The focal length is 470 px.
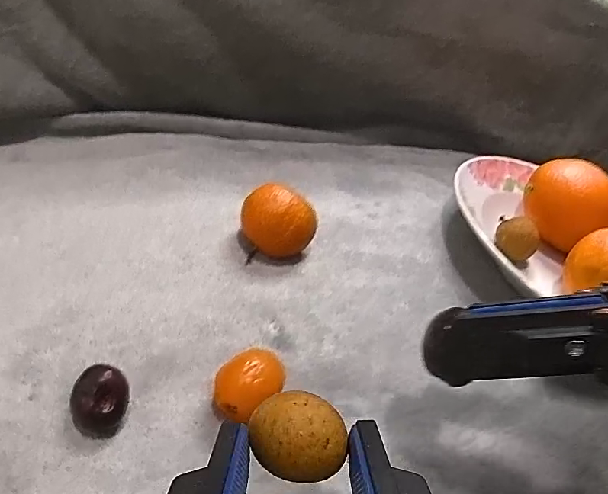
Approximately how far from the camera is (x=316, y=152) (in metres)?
0.325

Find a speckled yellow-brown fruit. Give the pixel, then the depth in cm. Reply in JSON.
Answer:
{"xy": [297, 434], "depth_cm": 11.0}

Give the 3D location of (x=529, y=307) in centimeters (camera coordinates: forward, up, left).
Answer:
(13.0, -1.7, -6.9)

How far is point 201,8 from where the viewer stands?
0.261 meters

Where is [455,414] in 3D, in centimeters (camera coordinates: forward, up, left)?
(17.7, -6.7, -6.3)

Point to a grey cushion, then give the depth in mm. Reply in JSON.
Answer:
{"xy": [4, 341], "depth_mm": 159}

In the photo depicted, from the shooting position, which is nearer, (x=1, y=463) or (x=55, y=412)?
(x=1, y=463)

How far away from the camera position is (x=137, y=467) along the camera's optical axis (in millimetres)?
134

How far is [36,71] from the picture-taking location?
0.855 ft

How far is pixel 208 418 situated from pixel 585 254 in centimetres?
20.7

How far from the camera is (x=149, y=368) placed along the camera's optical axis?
6.56 inches

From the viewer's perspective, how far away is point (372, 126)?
36.4cm

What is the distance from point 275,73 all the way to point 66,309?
0.210 m

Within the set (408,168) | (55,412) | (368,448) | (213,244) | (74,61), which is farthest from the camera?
(408,168)

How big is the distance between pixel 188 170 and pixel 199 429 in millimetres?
170

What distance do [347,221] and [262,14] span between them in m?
0.143

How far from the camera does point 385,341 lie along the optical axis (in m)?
0.202

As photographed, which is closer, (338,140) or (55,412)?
(55,412)

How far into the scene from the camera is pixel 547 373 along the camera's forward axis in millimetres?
111
